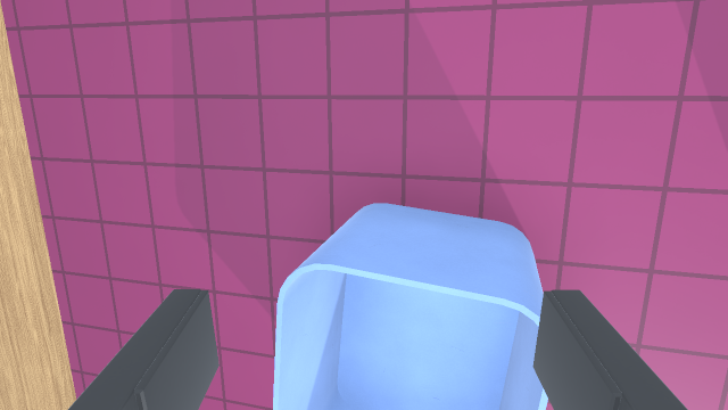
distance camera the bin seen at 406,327 254mm
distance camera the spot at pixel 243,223 269mm
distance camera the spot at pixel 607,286 223mm
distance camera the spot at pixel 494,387 249mm
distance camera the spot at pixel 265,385 295mm
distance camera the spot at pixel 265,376 293mm
